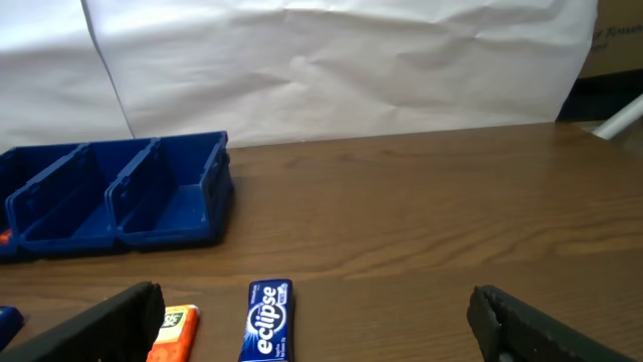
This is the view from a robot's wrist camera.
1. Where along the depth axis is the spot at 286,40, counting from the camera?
~52.5 centimeters
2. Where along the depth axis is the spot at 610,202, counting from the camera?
~41.3 centimeters
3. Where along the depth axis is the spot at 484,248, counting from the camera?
~35.2 centimeters
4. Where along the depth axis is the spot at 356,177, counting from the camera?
~49.9 centimeters
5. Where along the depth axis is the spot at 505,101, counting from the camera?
~61.6 centimeters
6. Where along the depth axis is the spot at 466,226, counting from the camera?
~38.5 centimeters
